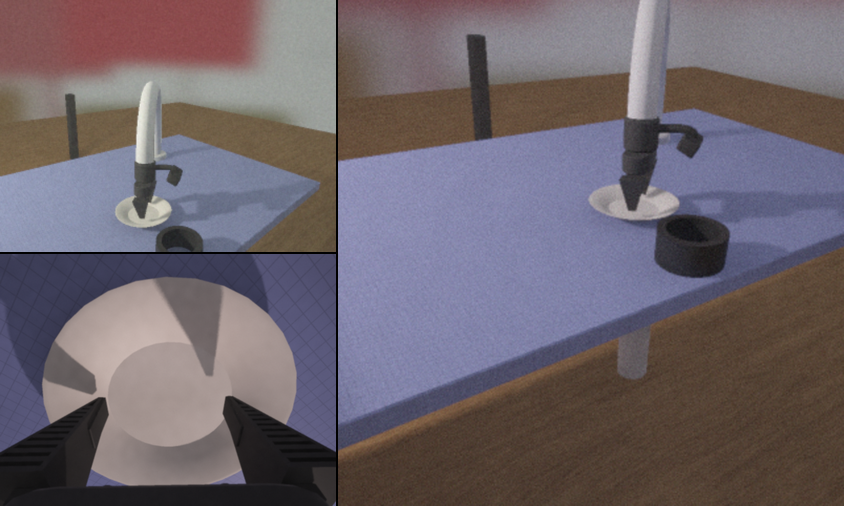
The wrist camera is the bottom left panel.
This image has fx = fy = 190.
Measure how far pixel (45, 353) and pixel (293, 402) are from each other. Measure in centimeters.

I'd say 15.6 cm.

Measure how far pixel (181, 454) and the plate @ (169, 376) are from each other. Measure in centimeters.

I'd say 6.8 cm.

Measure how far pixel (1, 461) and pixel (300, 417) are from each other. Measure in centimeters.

I'd say 17.8 cm.

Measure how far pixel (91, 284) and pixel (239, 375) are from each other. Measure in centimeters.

I'd say 10.0 cm.

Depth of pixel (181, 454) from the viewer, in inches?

The camera is 5.9 in from pixel (181, 454).

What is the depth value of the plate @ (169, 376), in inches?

Looks like 4.8 in.

